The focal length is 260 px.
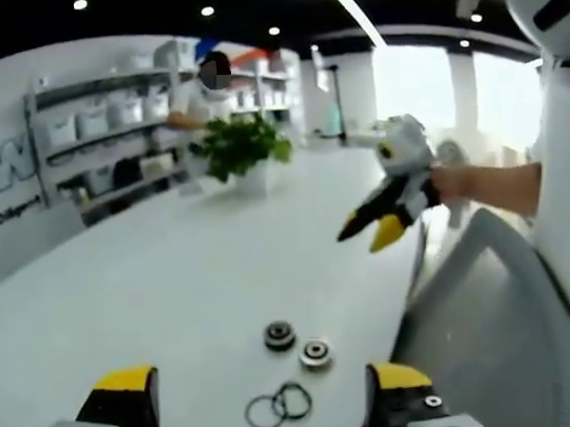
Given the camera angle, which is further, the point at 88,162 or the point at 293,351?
the point at 88,162

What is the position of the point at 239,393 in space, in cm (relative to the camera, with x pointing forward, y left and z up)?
(23.7, 4.8, -20.4)

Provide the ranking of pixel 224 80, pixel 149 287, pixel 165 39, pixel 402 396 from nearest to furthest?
pixel 402 396, pixel 149 287, pixel 224 80, pixel 165 39

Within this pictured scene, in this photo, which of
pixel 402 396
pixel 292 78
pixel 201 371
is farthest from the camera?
pixel 292 78

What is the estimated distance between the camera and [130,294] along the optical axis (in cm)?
43.2

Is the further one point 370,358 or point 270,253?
point 270,253

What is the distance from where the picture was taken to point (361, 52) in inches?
177.43

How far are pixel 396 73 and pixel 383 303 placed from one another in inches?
213.04

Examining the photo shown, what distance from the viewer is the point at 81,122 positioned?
1.503 meters

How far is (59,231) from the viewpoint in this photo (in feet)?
2.927

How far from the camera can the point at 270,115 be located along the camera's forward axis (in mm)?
3893

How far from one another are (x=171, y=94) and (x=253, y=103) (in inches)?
52.22

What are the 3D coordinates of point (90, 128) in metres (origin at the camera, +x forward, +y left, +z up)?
(1.590, 1.555, 0.771)

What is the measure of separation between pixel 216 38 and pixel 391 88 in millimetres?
3401

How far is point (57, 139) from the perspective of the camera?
4.421 feet

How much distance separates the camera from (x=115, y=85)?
1.951 meters

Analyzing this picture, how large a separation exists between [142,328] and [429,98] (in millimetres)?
5519

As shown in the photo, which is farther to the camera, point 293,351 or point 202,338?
point 202,338

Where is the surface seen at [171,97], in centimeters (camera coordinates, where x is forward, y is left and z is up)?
(245.3, 120.5, 133.5)

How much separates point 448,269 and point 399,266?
161mm

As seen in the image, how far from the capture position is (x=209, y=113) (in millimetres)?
1563

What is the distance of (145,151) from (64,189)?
41.83 inches

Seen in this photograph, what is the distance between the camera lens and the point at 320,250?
21.01 inches
